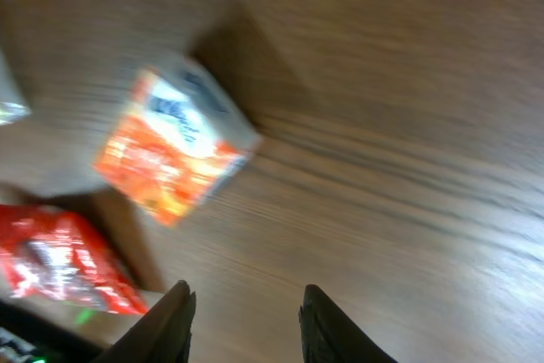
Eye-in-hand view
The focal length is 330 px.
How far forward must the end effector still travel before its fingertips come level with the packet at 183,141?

Roughly 62 millimeters ahead of the tips.

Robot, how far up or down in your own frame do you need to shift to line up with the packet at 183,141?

It's 28 millimeters up.

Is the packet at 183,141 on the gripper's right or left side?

left

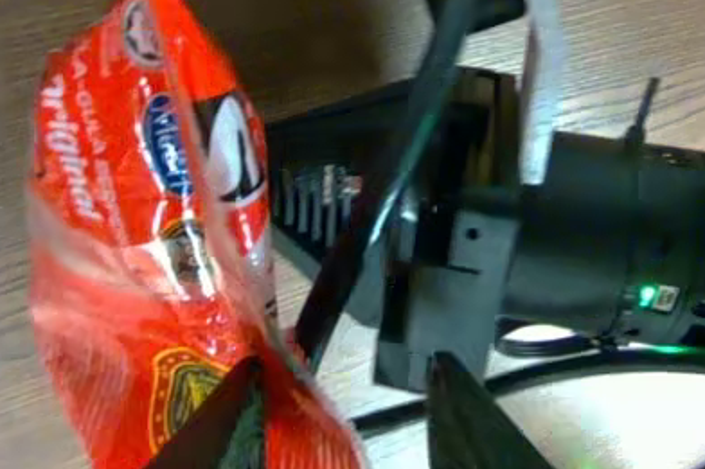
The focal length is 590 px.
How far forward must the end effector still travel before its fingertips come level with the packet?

Roughly 21 millimeters ahead of the tips.

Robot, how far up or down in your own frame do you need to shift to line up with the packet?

It's 18 millimeters up.

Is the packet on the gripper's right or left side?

left

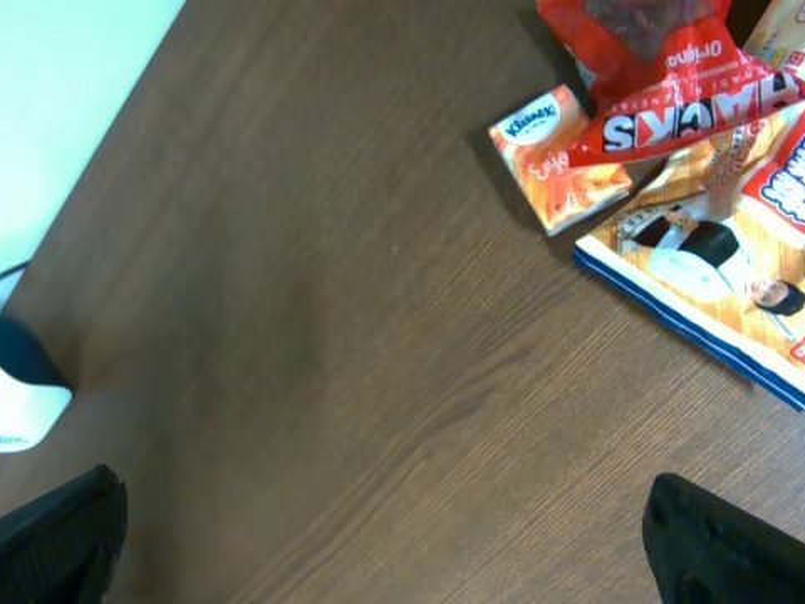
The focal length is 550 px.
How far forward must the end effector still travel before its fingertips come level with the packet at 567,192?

Roughly 240 millimeters ahead of the tips.

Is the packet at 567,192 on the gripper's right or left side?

right

